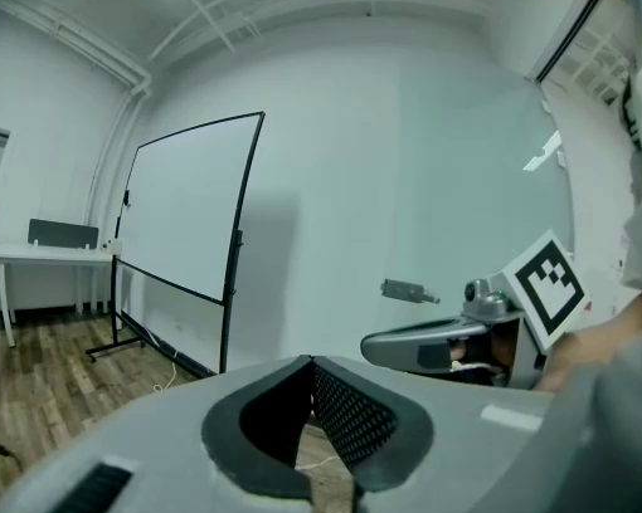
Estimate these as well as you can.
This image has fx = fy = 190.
the spot at pixel (247,264) depth (cm):
114.1
true distance the spot at pixel (222,216) to the spot at pixel (329,154) (cm):
71.8
depth reading for the spot at pixel (460,342) (cm):
12.0
depth to the spot at pixel (408,267) (cm):
92.7
lens-to-spot at pixel (222,216) distance (cm):
73.9
Euclidean the spot at pixel (155,200)–the spot at pixel (247,264) (cm):
68.9
sensor-to-spot at pixel (155,200) distance (cm):
87.7
